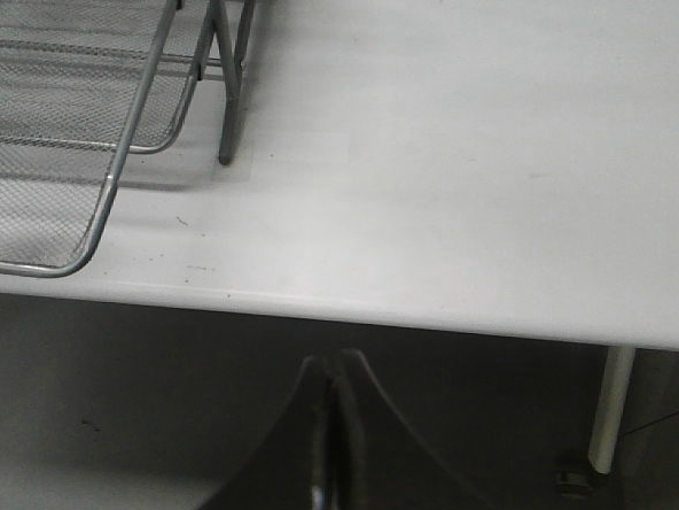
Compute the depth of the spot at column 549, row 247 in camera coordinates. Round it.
41 cm
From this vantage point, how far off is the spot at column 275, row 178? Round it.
44 cm
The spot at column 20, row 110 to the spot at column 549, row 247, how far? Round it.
43 cm
